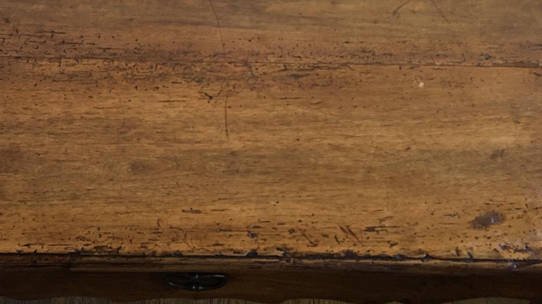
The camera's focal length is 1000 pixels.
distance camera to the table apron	98 cm
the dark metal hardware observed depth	97 cm
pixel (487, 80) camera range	97 cm
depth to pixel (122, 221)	88 cm
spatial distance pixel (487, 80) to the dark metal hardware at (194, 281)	35 cm
